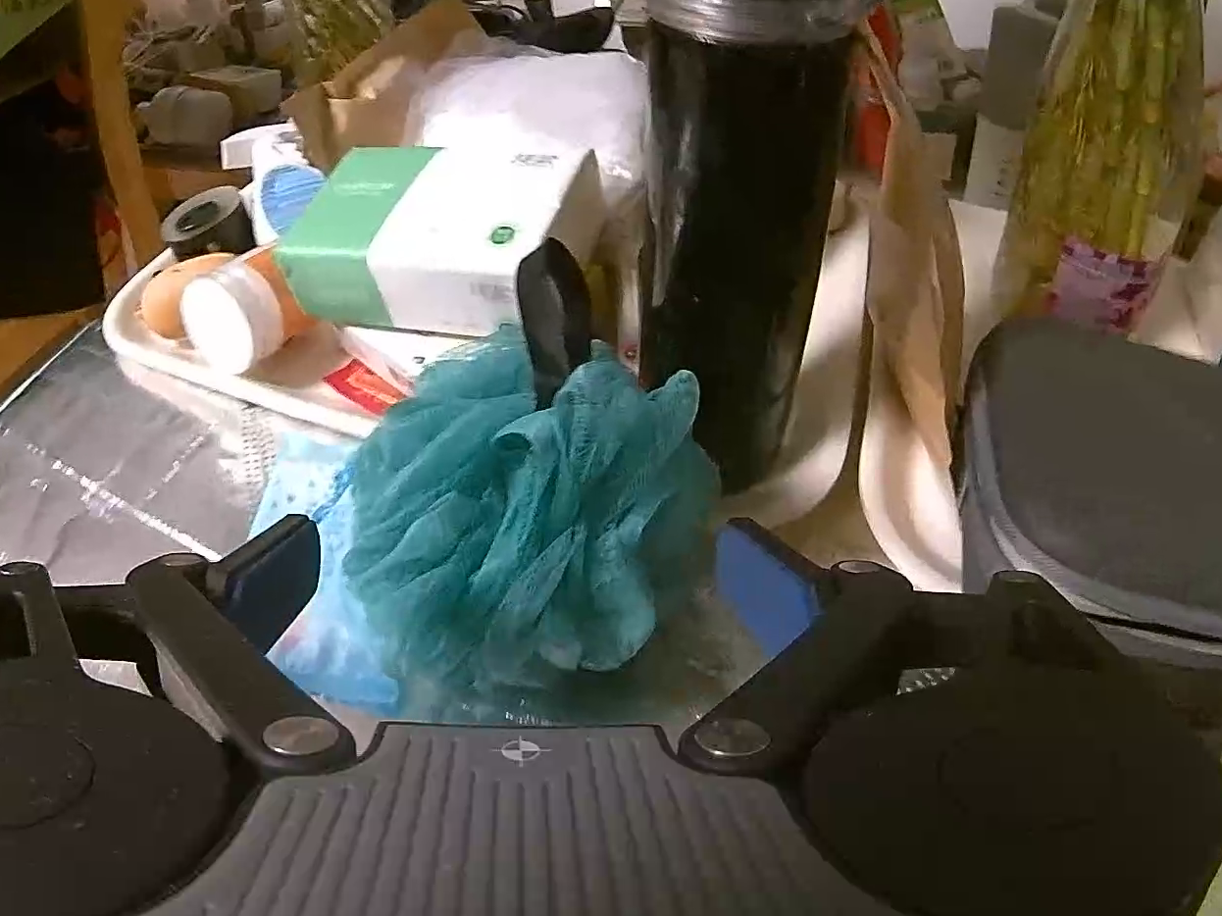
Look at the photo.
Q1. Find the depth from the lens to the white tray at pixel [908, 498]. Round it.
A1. 26 centimetres

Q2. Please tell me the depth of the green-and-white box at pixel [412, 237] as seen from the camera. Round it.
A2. 30 centimetres

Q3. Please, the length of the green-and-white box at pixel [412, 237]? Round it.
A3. 14 centimetres

